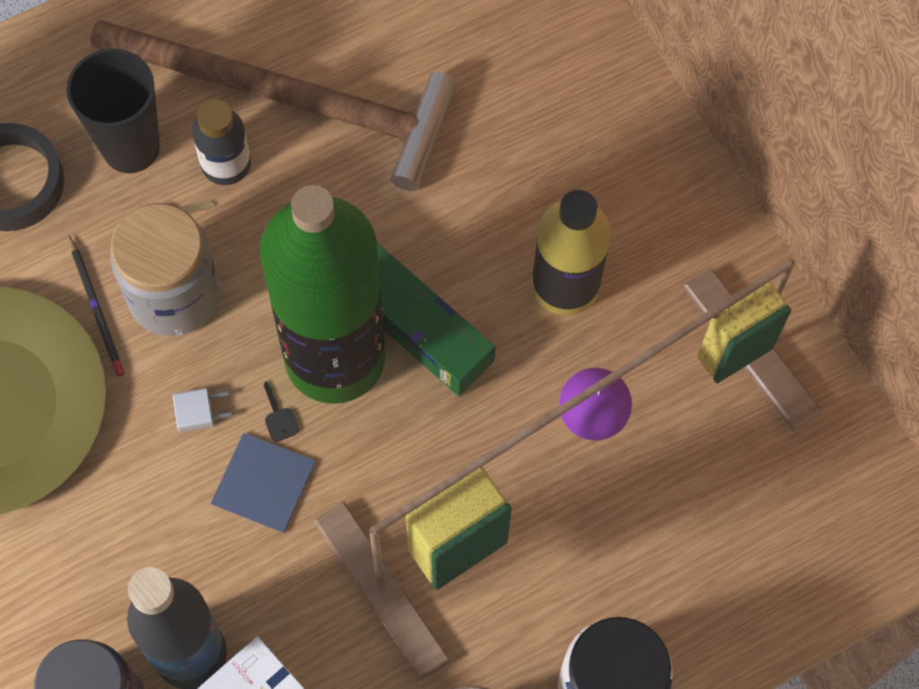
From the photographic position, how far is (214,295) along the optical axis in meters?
1.59

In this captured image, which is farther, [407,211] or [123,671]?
[407,211]

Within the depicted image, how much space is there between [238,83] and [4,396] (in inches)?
13.82

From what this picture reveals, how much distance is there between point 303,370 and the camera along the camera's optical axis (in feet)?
5.02

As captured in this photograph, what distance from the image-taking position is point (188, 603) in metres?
1.36

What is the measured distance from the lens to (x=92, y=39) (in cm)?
169.3

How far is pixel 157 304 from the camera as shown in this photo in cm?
153.8

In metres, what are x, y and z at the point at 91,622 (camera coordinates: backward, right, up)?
(-1.523, -0.303, -0.228)

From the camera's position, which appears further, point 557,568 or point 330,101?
point 330,101

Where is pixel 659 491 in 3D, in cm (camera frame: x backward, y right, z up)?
(-156.8, 16.9, -12.4)

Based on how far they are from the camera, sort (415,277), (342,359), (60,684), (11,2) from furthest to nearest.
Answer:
(11,2) → (415,277) → (342,359) → (60,684)

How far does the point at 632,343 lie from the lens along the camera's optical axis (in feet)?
5.30

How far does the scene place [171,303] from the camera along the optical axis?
5.049ft

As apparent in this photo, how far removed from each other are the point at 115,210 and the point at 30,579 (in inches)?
13.39

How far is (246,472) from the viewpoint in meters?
1.56

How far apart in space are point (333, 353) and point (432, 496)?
0.18 m

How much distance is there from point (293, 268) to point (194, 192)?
0.33 meters
